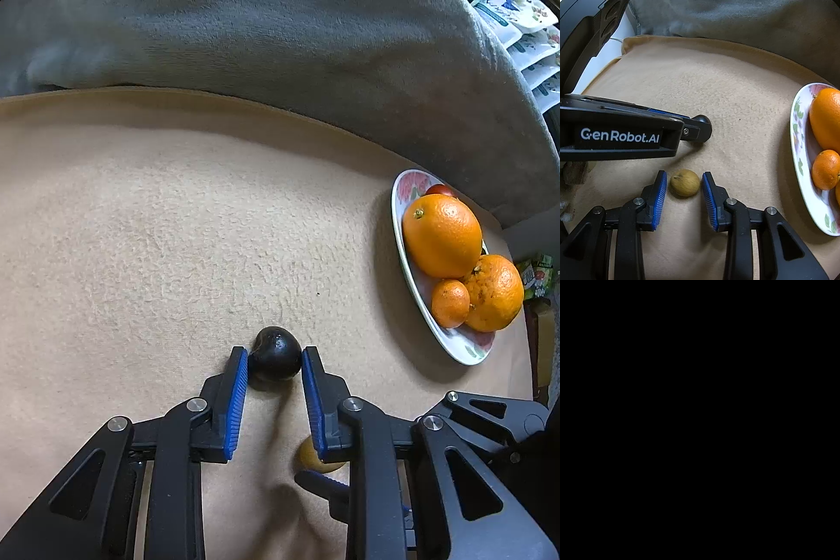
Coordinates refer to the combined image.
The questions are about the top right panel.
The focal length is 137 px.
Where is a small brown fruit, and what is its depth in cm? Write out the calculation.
Position in the image: (685, 182)
Edges: (672, 176), (698, 189)
Size in the image = √((698 − 672)² + (189 − 176)²) = 29 px
Physical size ≈ 2.6 cm
Distance from the camera = focal length × physical size / size in the image = 137 × 2.6 / 29 = 12.3 cm
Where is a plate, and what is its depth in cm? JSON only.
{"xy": [799, 168], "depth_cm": 7.9}
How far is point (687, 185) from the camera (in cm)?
11.2
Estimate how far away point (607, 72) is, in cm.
30.3
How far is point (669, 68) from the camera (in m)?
0.220
